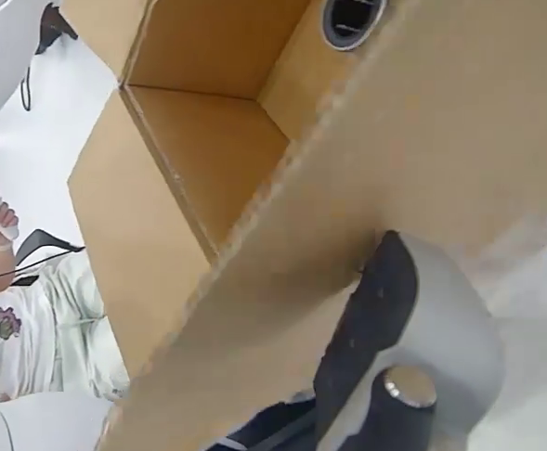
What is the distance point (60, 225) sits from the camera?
269.3 centimetres

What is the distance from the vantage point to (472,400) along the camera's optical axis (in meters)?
0.087

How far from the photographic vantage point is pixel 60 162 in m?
2.717

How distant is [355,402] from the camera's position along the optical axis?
0.082 metres

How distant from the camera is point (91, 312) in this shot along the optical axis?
39.01 inches

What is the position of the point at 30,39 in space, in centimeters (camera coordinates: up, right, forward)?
(22.2, -28.1, 46.7)

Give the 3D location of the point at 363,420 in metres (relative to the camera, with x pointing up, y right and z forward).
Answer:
(-0.032, 0.014, 0.076)

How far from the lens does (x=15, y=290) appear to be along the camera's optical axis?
1.003 meters

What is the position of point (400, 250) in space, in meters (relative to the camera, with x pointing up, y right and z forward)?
(-0.005, 0.026, 0.102)

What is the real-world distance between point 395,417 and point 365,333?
0.80 inches

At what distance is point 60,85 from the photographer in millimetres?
2754

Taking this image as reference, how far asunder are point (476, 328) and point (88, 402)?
457 mm

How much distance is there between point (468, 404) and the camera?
0.285 ft

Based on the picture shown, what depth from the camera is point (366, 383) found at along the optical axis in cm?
8.4
